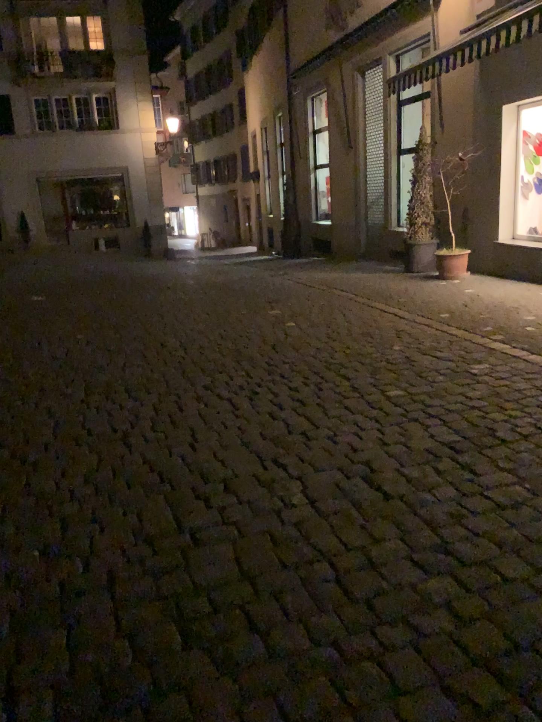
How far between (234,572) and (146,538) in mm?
455

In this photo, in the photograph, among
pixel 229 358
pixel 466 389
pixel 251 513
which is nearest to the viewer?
pixel 251 513

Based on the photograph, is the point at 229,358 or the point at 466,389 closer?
the point at 466,389

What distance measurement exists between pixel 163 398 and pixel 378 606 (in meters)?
2.48

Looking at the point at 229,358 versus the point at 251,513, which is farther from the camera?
the point at 229,358

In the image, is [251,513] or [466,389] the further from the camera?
[466,389]

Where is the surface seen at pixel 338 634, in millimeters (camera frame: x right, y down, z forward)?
(208, 851, 1815)

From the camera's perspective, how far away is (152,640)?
1840mm

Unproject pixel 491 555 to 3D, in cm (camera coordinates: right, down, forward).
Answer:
(80, 73, 218)

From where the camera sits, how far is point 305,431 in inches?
134

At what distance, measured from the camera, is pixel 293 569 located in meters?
2.16

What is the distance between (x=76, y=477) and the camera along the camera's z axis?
9.82ft

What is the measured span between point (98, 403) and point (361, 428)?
1.78 metres

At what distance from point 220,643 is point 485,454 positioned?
1739mm

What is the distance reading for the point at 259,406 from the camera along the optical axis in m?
3.84

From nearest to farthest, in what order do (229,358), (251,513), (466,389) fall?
(251,513) < (466,389) < (229,358)

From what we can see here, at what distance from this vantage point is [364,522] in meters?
2.44

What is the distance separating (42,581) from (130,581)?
0.32 m

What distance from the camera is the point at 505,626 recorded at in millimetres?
1817

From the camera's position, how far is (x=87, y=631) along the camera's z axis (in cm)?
188

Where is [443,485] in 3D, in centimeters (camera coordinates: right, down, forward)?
(78, 60, 270)

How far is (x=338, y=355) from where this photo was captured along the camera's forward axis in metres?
4.91

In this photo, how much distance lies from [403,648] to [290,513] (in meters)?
0.88
